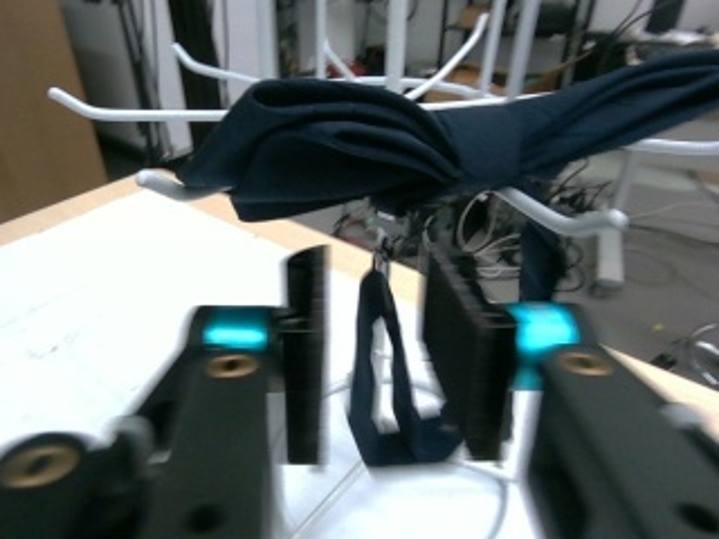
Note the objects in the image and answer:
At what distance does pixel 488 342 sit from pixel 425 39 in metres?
3.462

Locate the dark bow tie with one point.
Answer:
(479, 140)

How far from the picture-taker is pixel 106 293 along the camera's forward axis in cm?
41.3

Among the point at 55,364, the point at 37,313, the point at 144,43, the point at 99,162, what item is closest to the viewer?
the point at 55,364

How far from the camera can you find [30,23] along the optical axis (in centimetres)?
153.1

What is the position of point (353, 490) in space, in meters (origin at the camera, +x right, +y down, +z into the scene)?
(-0.004, 0.123, 0.272)

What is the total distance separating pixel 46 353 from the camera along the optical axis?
1.147 feet

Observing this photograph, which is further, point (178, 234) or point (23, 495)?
point (178, 234)

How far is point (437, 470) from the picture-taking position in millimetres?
285

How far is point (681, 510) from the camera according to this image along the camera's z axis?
48 millimetres

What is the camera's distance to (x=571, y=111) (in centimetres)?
11.7

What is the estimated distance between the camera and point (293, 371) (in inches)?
3.16

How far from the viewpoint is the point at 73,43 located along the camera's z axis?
209.0cm

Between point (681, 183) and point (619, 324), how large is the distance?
1.175m

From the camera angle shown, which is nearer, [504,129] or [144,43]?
[504,129]

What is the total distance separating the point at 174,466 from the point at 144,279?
1.372 feet

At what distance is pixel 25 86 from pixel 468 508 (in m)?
1.927

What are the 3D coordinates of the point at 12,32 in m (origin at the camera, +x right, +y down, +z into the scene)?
(-1.127, -0.770, 1.495)
